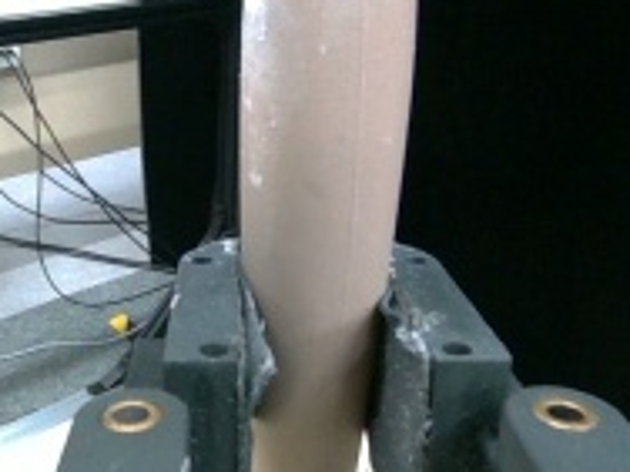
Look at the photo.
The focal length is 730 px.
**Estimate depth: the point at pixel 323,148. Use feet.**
0.3 ft

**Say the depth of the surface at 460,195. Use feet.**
4.2 ft

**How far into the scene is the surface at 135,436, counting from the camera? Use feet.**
0.2 ft

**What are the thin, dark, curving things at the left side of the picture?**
Cables

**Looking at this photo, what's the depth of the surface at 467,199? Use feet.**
4.2 ft

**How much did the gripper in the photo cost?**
The photo doesn't show what the gripper cost, so I can't tell.

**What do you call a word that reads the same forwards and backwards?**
A palindrome

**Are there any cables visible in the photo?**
Yes, several cables are visible.

